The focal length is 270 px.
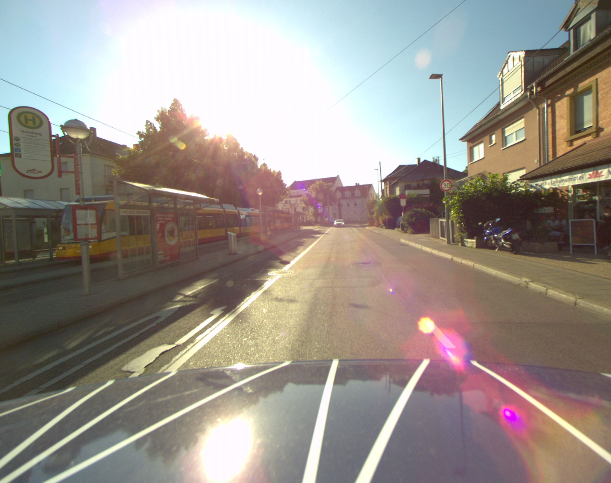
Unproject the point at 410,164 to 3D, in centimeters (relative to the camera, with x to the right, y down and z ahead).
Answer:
(2038, -1472, 4859)

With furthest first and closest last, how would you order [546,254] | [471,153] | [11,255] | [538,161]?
[471,153] > [11,255] > [538,161] > [546,254]

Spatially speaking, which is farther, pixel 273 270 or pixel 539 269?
pixel 273 270

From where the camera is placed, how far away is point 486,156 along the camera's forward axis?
1677 centimetres

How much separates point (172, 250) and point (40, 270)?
24.3ft

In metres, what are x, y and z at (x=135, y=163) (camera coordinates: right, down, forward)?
(-14.98, -7.08, 25.70)

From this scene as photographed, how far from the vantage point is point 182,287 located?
796cm

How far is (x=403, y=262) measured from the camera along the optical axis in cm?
998

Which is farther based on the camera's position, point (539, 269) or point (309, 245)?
point (309, 245)

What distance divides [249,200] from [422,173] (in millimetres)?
29758

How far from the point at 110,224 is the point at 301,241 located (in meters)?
15.1

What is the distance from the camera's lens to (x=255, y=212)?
3356 cm

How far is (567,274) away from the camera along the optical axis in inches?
243

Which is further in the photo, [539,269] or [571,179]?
[571,179]

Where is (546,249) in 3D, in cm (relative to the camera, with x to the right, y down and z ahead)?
(863, 31, 868)

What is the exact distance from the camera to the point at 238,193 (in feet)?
127

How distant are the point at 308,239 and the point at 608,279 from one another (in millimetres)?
18802

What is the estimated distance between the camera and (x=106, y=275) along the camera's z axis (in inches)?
419

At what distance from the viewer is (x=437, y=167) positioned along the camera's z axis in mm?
43812

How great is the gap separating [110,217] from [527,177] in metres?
15.7

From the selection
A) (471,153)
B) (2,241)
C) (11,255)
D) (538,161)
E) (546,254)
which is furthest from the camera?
(471,153)

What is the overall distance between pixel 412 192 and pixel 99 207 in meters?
37.8

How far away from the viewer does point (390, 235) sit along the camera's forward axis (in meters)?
23.2
